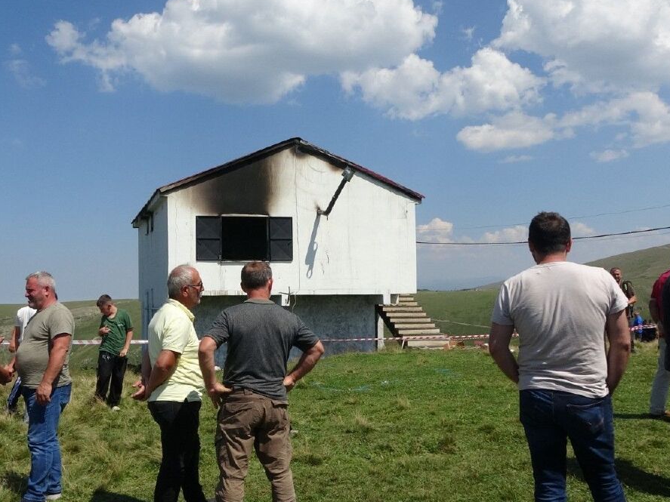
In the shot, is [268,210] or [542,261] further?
[268,210]

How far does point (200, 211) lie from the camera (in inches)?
737

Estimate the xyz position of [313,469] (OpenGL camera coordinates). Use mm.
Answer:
(-202, -2030, -6000)

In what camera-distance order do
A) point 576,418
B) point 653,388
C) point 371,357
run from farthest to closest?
1. point 371,357
2. point 653,388
3. point 576,418

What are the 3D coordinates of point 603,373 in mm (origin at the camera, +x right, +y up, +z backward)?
(1389, -638, -3515)

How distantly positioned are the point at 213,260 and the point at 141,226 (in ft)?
21.9

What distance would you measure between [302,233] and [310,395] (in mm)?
9978

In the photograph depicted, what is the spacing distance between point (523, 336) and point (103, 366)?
713 centimetres

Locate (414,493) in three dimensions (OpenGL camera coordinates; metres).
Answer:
(0.63, -1.94, -5.25)

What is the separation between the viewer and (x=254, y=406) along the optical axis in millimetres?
4017

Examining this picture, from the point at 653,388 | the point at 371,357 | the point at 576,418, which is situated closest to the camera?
the point at 576,418

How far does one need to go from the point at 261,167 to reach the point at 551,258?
16348mm

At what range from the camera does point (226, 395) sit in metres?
4.13

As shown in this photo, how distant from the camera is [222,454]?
4027 mm

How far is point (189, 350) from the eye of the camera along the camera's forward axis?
4.53 metres

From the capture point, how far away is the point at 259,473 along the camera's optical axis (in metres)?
5.92

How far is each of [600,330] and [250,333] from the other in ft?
6.57

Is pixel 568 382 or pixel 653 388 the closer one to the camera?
pixel 568 382

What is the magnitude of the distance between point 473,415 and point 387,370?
18.1 feet

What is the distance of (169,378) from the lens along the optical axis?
14.6ft

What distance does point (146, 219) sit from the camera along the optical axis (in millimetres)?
22656

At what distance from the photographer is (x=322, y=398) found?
987 cm

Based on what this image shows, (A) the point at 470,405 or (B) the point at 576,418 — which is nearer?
(B) the point at 576,418
